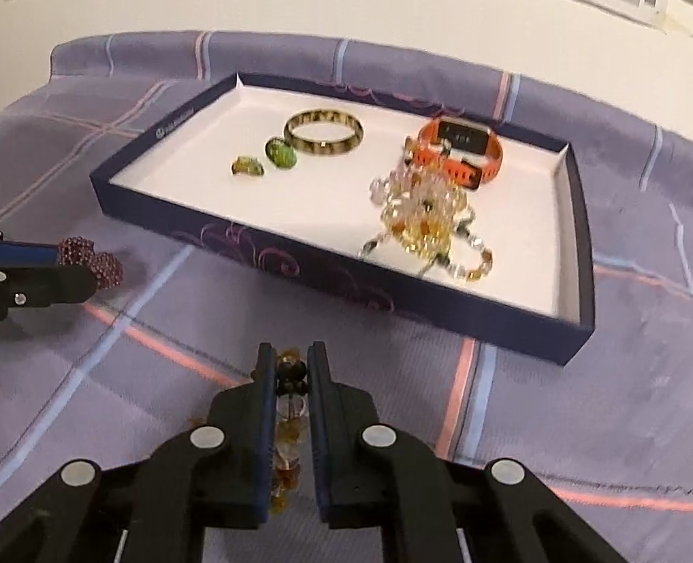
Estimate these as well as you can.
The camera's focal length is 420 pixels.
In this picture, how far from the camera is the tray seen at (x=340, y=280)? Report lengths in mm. Approximately 203 mm
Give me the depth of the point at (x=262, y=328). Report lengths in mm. Approximately 198 mm
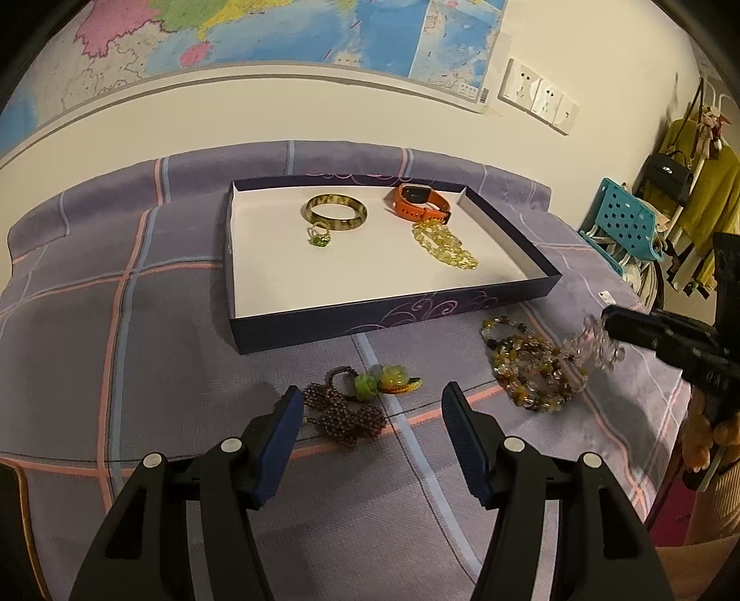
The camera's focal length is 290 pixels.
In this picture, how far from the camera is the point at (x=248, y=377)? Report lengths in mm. Approximately 147 mm
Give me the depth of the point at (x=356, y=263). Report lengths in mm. Approximately 229 mm
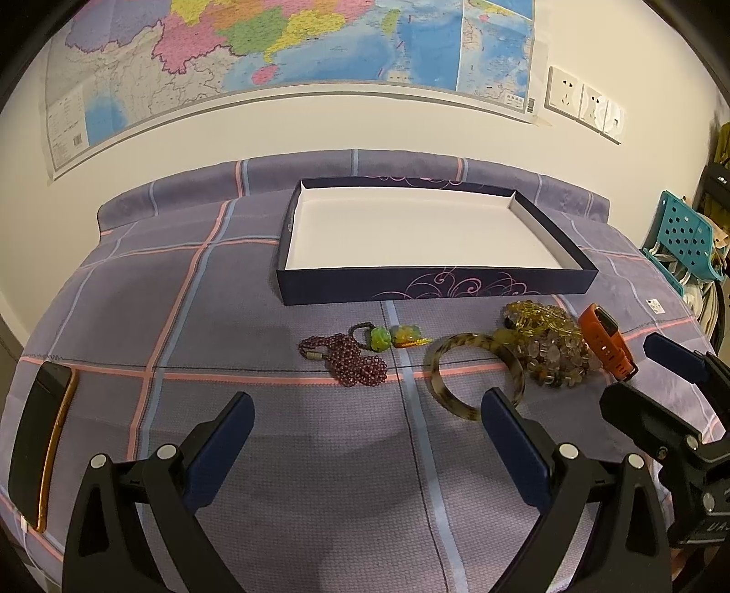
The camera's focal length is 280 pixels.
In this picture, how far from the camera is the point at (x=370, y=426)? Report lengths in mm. Approximately 141 mm
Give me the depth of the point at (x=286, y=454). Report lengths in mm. Approximately 127 mm
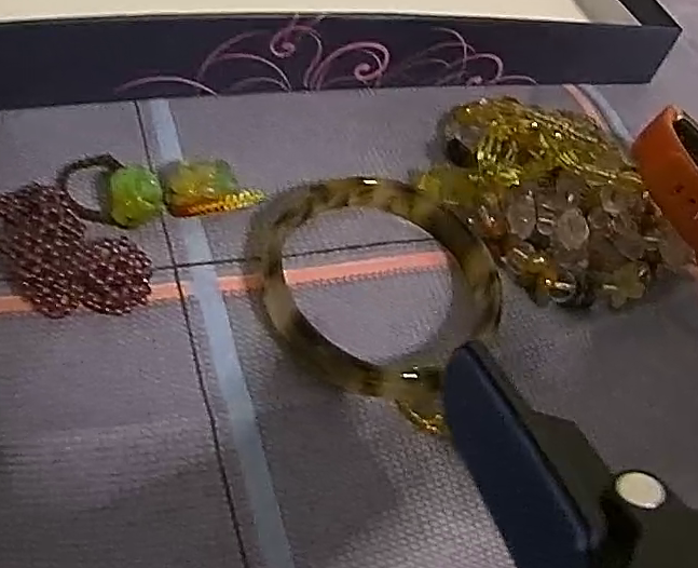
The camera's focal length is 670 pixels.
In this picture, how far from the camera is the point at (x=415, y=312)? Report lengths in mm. Approximately 171 mm
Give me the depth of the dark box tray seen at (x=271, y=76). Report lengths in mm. Approximately 192 mm
